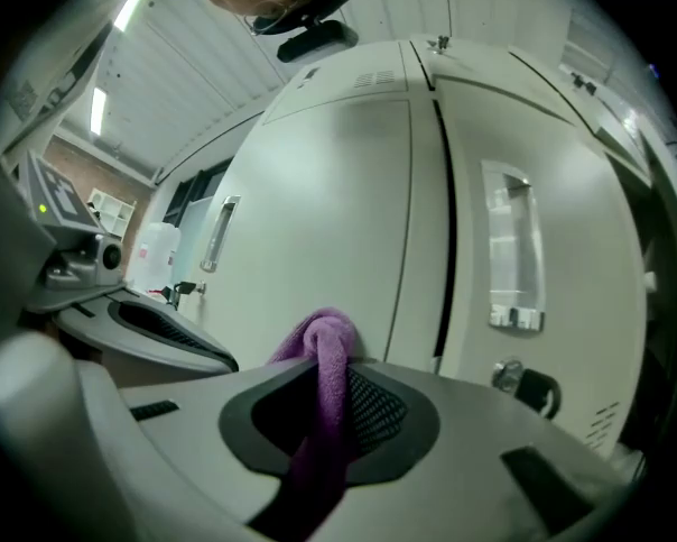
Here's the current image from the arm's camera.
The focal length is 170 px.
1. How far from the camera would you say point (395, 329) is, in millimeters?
Around 101 mm.
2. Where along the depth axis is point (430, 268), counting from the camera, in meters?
Around 0.102 m.
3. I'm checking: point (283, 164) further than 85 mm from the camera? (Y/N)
Y.
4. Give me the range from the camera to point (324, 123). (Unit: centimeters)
Around 17.8 cm.
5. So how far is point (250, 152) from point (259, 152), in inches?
Around 1.1 in.
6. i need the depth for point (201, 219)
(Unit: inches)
Around 64.6 in.
